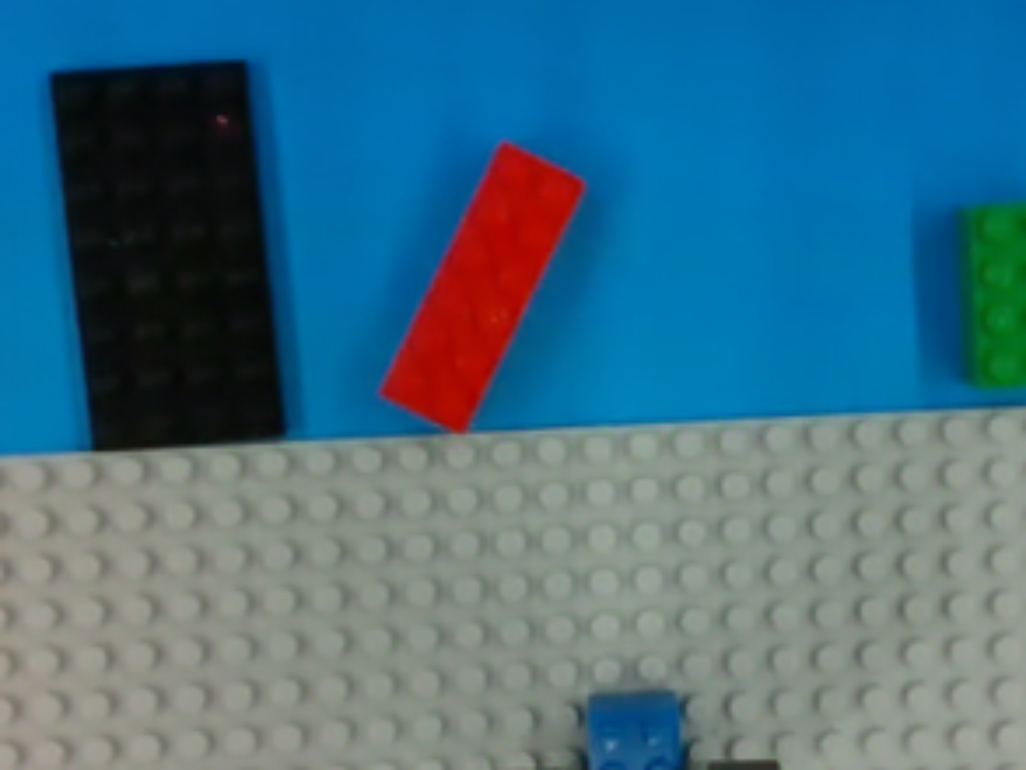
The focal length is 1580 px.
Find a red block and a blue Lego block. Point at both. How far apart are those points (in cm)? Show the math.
Red block: pixel (523, 197), depth ≈ 26.5 cm
Blue Lego block: pixel (632, 719), depth ≈ 27.2 cm
Gap in the image plane ≈ 9.1 cm
Depth gap = 27.2 - 26.5 = 0.7 cm
Total distance = √(gap in the image plane² + depth gap²) = √(9.1² + 0.7²) = 9.1 cm
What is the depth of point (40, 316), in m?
0.269
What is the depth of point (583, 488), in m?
0.277
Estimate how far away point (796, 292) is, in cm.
27.9
